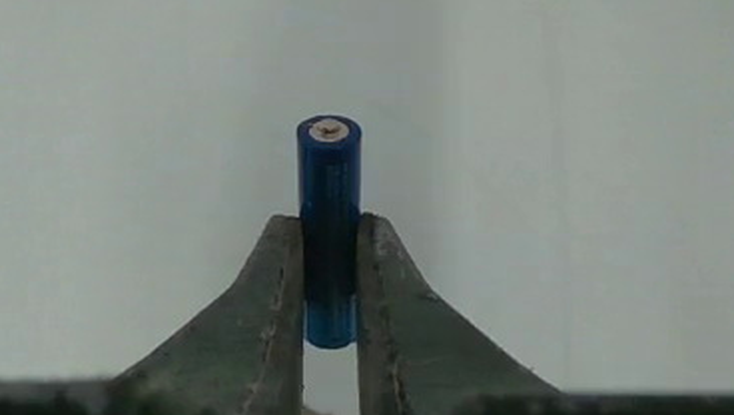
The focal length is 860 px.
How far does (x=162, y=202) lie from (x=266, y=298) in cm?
27.7

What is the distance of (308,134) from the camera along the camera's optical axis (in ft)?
0.431

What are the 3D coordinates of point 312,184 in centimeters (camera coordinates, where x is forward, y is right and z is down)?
(13.3, -0.9, -0.4)

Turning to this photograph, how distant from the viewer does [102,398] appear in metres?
0.037

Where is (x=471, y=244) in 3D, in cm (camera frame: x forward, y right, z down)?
(33.3, 4.0, 1.4)

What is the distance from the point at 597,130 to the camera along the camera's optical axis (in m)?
0.328

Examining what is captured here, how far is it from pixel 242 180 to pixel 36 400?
13.06 inches

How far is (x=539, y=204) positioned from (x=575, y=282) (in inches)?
1.25

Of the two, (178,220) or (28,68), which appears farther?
(28,68)

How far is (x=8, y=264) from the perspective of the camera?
0.386 meters

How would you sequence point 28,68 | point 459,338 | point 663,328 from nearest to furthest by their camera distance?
1. point 459,338
2. point 663,328
3. point 28,68

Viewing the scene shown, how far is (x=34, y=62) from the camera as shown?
40.1 cm

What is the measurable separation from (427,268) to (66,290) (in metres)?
0.161

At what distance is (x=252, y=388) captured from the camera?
0.079 metres

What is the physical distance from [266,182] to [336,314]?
219mm

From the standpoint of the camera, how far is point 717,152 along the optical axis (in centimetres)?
31.6

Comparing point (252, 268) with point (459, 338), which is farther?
point (252, 268)

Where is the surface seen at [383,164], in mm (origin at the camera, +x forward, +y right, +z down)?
(348, 6, -18)

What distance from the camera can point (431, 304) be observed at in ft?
0.345

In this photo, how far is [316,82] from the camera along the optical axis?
0.362m

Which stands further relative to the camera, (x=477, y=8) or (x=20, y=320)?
(x=20, y=320)

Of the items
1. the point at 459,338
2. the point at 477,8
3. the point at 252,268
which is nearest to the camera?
the point at 459,338

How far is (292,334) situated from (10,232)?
32.6 centimetres
